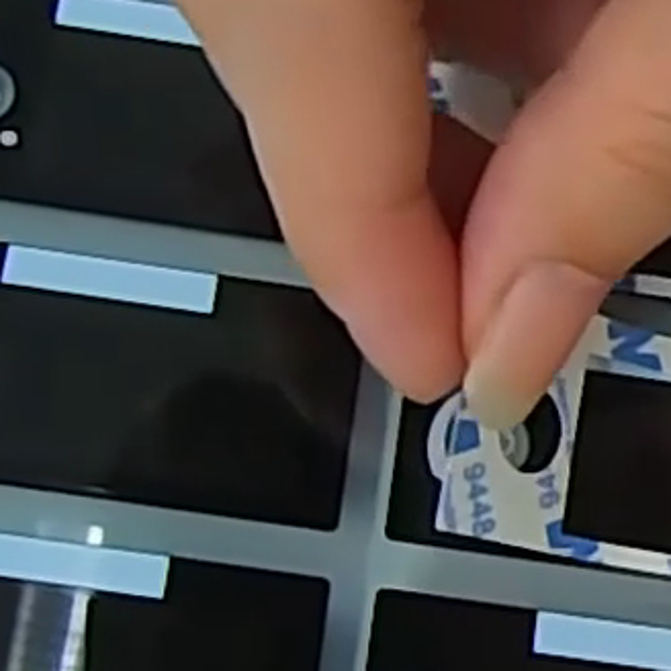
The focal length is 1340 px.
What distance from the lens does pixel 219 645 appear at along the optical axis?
0.476ft

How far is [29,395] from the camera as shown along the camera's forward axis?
151mm

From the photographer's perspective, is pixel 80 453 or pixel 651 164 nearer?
pixel 651 164

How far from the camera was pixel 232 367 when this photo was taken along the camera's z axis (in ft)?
0.504

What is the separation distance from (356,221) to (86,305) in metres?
0.047

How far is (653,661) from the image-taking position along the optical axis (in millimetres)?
145

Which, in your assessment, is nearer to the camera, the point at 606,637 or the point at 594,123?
the point at 594,123

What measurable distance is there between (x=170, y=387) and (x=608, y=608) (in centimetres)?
5.5

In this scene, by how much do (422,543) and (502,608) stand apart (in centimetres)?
1.1

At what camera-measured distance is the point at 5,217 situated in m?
0.157

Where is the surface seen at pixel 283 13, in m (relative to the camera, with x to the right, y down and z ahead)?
(-0.004, -0.026, 0.110)

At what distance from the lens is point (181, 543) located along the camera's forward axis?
0.147 m

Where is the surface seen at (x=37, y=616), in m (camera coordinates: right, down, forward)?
(-0.032, 0.030, 0.144)

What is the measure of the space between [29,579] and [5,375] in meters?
0.023

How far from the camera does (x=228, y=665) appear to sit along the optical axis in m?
0.145

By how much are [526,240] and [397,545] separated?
1.63 inches

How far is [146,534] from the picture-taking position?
0.484 feet

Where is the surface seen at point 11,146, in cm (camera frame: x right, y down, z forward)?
(-3.8, -2.2, 16.0)

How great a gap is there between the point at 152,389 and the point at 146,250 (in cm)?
1.7

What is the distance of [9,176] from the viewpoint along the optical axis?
0.520ft
